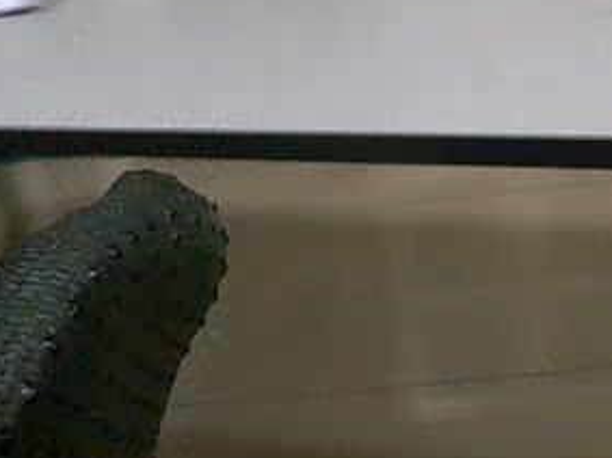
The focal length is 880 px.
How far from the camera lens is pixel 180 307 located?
0.093m

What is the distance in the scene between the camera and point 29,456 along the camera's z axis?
0.066m

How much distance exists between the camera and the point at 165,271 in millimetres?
89

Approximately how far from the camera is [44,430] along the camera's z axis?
0.068 meters

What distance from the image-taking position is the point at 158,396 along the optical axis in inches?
3.52

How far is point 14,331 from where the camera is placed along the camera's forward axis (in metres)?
0.069

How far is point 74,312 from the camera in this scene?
0.239 feet
